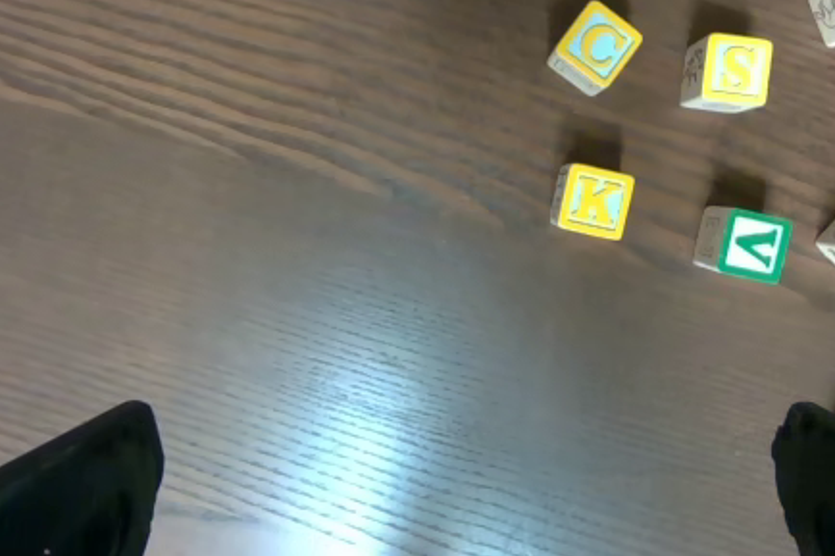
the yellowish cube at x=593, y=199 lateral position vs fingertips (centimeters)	6.0 to the right
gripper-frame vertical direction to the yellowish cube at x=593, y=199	down
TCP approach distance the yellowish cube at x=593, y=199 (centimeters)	19.0
